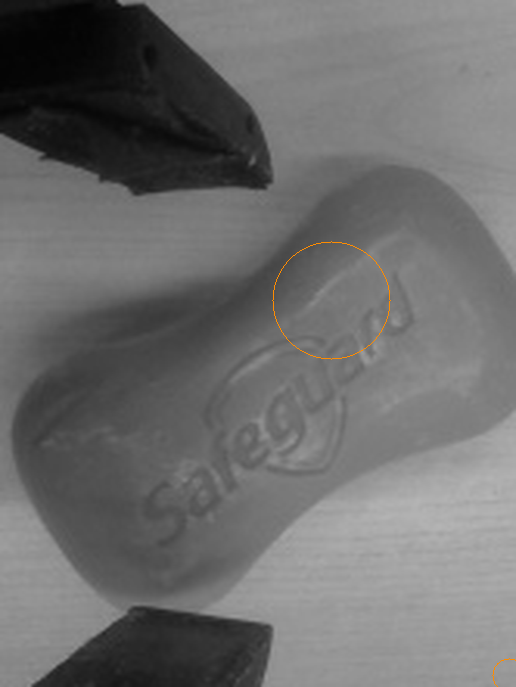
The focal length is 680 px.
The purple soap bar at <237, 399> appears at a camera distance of 11 cm.
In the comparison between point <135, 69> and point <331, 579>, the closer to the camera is point <135, 69>.
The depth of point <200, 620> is 10 cm.
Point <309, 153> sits 15 cm from the camera.
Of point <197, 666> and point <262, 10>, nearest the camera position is point <197, 666>.
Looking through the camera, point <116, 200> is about 15 cm away.
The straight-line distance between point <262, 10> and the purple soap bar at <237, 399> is 9 cm.
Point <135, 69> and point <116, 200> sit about 8 cm from each other.
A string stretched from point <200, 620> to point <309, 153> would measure 10 cm.
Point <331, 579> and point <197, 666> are 7 cm apart.
